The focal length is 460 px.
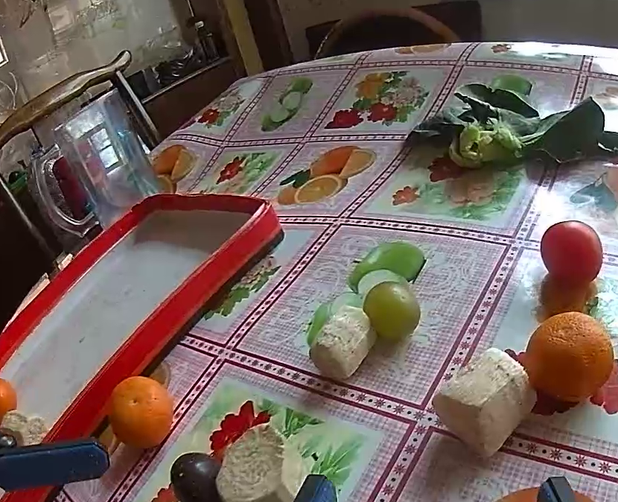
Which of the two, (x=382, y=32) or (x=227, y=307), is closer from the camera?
(x=227, y=307)

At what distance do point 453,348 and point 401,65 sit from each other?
1.217 ft

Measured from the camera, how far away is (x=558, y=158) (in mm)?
282

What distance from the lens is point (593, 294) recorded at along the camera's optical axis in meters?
0.188

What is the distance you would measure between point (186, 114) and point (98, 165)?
120.4cm

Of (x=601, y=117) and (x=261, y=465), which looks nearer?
(x=261, y=465)

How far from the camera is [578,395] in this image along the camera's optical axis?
0.452ft

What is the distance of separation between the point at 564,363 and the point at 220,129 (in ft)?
1.638

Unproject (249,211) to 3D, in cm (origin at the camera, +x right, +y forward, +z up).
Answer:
(-4.4, 33.8, 3.0)

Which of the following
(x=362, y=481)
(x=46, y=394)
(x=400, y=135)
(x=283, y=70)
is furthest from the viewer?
(x=283, y=70)

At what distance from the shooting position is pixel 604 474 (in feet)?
0.388

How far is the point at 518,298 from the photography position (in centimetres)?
20.3

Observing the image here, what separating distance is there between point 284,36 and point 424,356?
1.880 m

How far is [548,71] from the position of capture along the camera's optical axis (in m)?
0.373

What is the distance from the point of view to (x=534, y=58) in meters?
0.393

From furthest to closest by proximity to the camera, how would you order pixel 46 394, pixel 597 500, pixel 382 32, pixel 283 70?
pixel 382 32, pixel 283 70, pixel 46 394, pixel 597 500

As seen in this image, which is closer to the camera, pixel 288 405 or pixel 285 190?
pixel 288 405

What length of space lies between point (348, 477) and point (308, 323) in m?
0.097

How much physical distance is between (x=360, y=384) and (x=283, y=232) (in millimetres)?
155

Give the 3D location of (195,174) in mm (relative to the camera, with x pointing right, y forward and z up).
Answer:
(-136, 528, 93)

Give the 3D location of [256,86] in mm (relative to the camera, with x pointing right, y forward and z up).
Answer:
(-79, 582, 220)

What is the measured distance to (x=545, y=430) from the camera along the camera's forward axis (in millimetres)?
143

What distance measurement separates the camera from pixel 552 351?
0.143m
